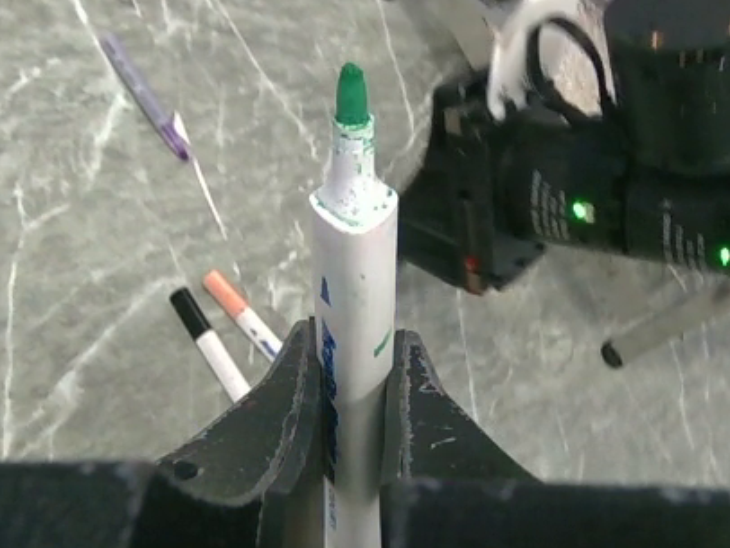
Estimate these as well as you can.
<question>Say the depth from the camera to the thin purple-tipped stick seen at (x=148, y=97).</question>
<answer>18.2 inches from the camera.</answer>
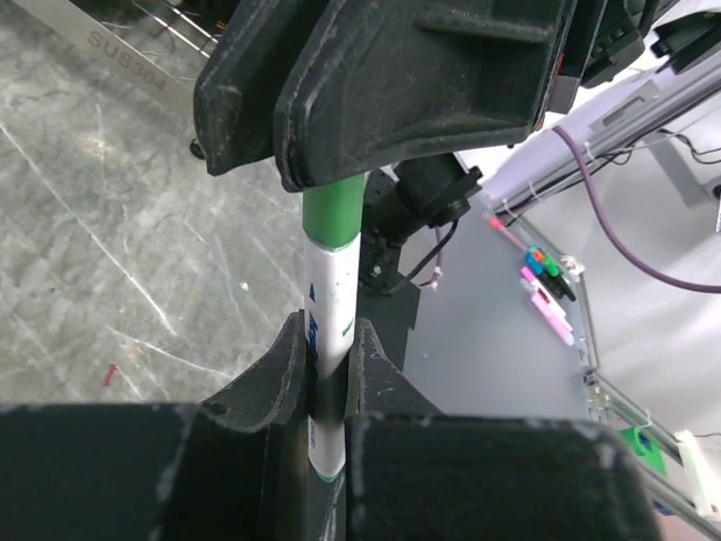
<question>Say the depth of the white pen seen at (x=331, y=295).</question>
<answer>4.0 inches from the camera.</answer>
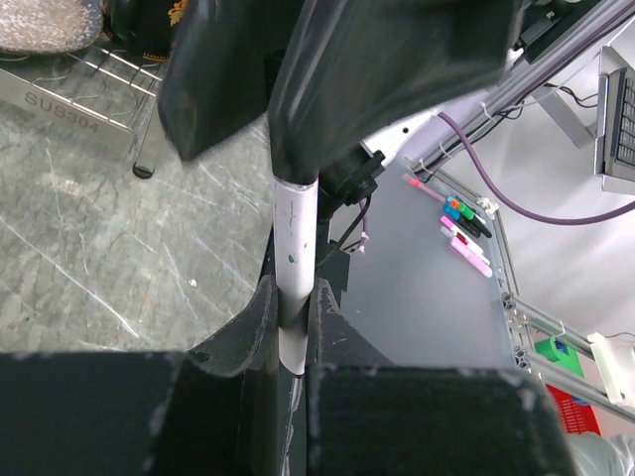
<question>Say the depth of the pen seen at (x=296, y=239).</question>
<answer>4.5 inches from the camera.</answer>
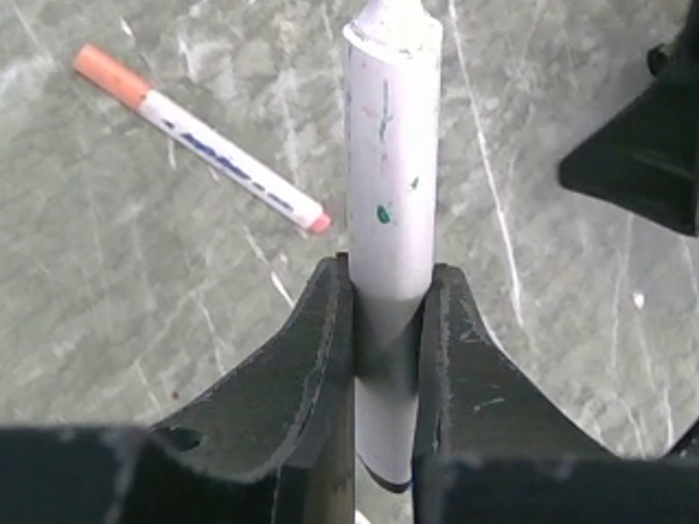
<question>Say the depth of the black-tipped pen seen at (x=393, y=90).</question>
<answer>4.1 inches from the camera.</answer>
